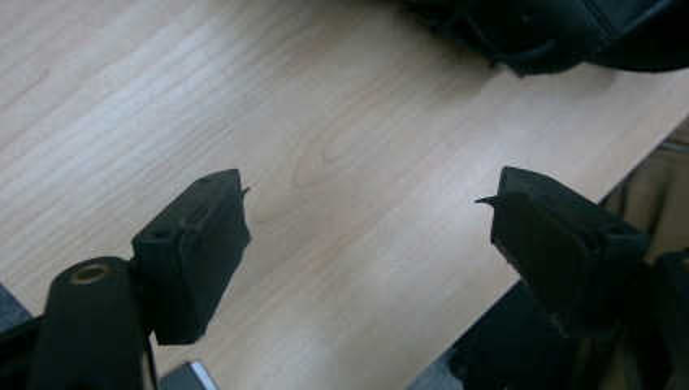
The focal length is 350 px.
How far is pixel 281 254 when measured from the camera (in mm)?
196

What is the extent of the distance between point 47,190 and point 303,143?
136 millimetres

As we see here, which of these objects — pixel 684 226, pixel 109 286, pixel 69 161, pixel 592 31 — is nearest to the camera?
pixel 109 286

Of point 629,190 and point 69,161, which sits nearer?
point 69,161

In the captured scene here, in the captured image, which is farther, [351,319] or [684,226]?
[684,226]

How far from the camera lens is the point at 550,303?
0.079 metres

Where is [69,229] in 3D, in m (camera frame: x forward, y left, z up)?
(0.184, 0.144, -0.019)

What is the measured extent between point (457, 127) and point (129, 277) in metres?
0.186

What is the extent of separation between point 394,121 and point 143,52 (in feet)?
0.467

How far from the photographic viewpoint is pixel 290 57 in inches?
7.75

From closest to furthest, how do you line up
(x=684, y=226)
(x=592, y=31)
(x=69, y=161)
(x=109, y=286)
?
(x=109, y=286), (x=592, y=31), (x=69, y=161), (x=684, y=226)

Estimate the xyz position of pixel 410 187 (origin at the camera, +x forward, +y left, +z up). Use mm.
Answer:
(204, -39, 4)

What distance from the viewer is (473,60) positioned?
20.9 centimetres

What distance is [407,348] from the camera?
0.204 metres

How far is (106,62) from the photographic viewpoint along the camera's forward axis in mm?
187

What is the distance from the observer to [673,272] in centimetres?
6.2

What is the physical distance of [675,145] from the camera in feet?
0.830

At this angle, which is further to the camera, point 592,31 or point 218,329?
point 218,329

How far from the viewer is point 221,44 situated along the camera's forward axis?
19.3 centimetres

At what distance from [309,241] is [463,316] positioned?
102 mm

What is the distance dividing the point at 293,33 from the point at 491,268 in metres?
0.179

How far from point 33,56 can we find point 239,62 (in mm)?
106

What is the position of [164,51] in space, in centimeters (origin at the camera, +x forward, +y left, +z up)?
(19.0, 9.7, 7.8)
